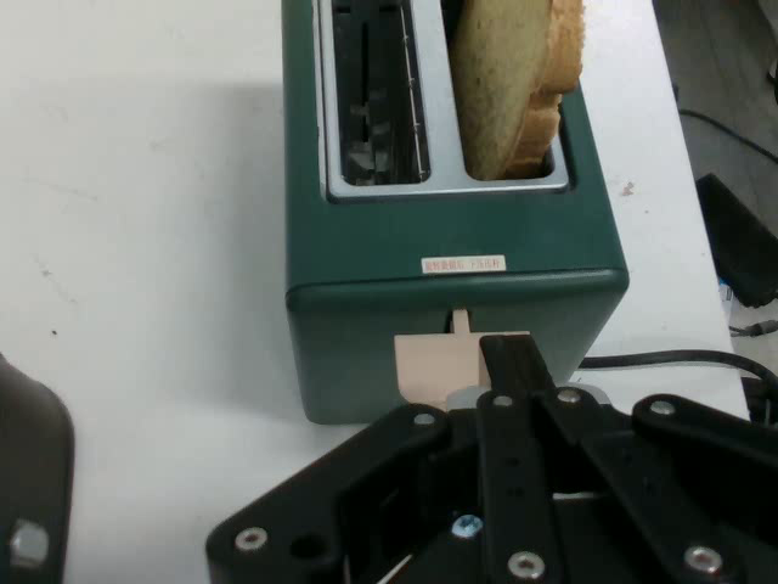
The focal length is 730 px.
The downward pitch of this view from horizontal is 62°.
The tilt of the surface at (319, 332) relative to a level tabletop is 89°.
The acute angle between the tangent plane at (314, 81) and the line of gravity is 87°.
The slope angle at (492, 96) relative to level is 80°.
